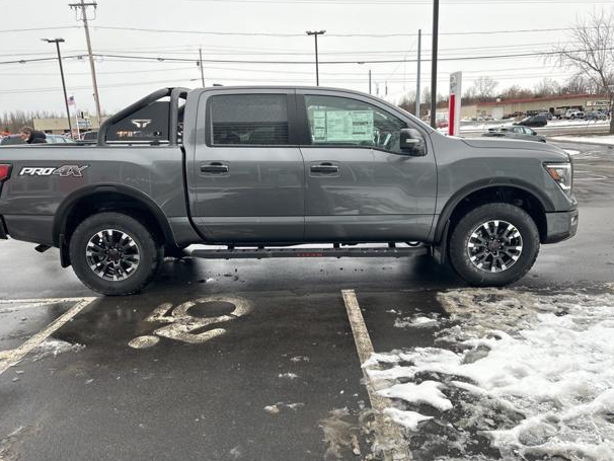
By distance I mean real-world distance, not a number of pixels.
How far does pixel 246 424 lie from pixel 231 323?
151 centimetres

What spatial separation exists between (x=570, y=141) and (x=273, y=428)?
3922 cm

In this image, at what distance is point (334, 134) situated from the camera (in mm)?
4545

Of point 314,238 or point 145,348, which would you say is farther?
point 314,238

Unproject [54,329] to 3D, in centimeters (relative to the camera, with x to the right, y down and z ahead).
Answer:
(-221, 87, 407)

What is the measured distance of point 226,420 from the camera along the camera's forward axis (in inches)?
105

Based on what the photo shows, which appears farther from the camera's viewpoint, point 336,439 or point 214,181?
point 214,181

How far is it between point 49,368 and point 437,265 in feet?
14.0

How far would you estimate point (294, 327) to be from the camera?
397 centimetres

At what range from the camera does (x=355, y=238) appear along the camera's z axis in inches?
184

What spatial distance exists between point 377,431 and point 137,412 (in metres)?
1.42

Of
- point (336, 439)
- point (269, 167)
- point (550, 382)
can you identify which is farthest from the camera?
point (269, 167)

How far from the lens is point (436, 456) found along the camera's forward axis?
232 centimetres

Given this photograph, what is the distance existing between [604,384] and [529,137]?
23.7m

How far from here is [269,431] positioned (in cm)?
256

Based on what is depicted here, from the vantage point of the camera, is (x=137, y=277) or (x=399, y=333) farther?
(x=137, y=277)

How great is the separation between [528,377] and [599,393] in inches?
15.1

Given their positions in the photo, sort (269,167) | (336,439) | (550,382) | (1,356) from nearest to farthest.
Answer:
1. (336,439)
2. (550,382)
3. (1,356)
4. (269,167)

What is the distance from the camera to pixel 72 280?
218 inches

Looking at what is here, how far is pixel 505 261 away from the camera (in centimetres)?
476

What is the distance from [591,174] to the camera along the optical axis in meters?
15.1

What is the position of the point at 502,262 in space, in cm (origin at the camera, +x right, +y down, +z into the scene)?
(197, 33, 475)

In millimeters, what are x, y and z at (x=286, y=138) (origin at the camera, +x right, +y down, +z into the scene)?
(-199, -886, 4493)
